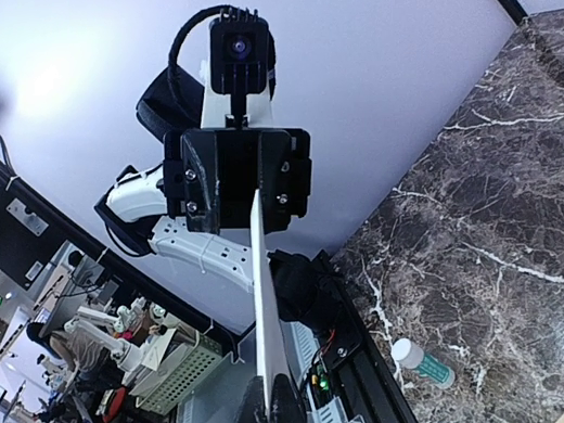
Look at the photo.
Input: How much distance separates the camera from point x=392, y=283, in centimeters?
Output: Its depth is about 53.2 cm.
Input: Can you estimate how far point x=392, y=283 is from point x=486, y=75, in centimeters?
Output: Around 47.4 cm.
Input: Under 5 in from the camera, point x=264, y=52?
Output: Nope
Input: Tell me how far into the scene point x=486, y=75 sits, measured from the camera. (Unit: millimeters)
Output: The depth is 648 mm.
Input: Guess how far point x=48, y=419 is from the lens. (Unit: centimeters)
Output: I'd say 228.3 cm.
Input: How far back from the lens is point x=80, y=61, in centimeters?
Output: I'd estimate 60.2 cm.
